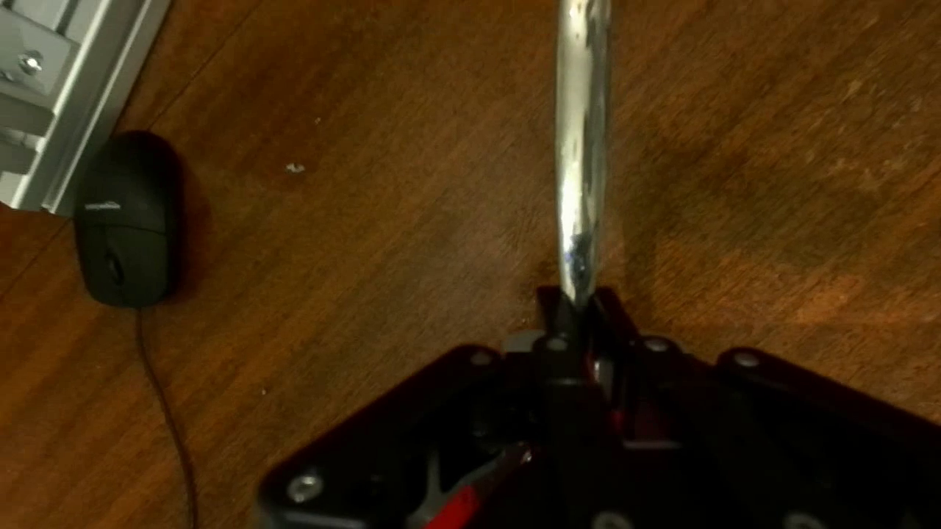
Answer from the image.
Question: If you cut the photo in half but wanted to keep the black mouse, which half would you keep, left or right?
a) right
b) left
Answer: b) left

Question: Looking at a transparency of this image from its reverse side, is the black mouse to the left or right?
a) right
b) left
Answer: a) right

